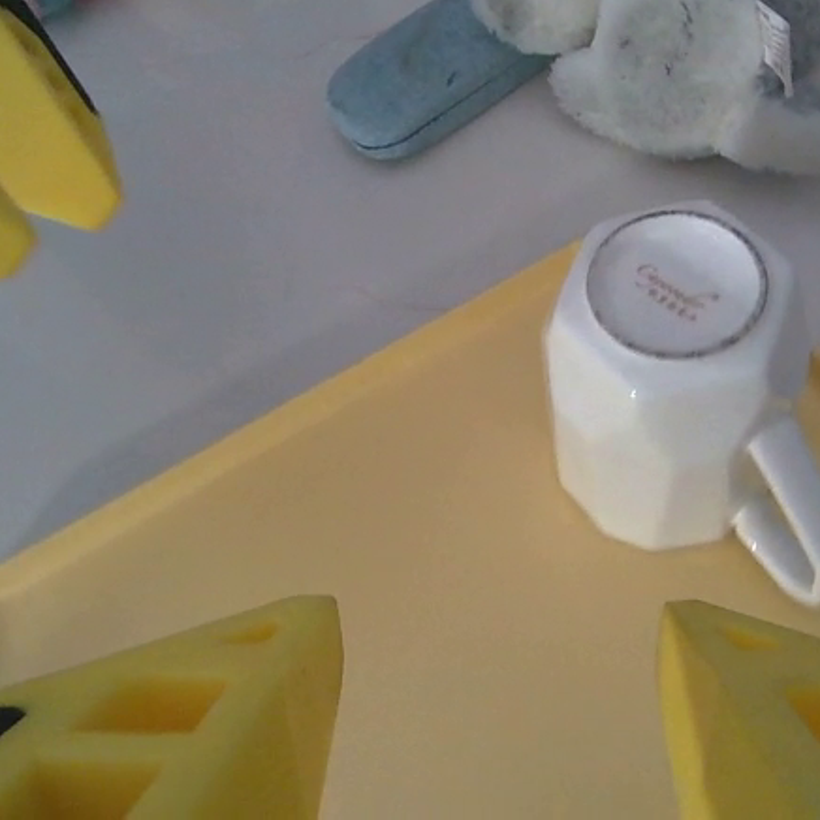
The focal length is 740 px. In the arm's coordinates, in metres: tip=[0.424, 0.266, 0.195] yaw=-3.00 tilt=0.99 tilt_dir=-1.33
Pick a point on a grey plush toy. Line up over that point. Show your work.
Grey plush toy: pixel (681, 12)
Where the gripper would land: (570, 727)
Gap right in the image ≈ 0.059 m
Gap up in the image ≈ 0.245 m
Image right, in the arm's axes = (cos(yaw), sin(yaw)) = (cos(-3.00), sin(-3.00)) = (-0.990, -0.141)
Image up, in the arm's axes = (-sin(yaw), cos(yaw)) = (0.141, -0.990)
Move = gap right × image right + gap up × image up = 0.059 × (-0.990, -0.141) + 0.245 × (0.141, -0.990) = (-0.024, -0.251) m
New position = tip + move = (0.424, 0.266) + (-0.024, -0.251) = (0.400, 0.015) m
Distance to move = √((-0.024)² + (-0.251)²) = 0.252 m
Already lined up (within 0.02 m)? 0.252 ≥ 0.02, so no
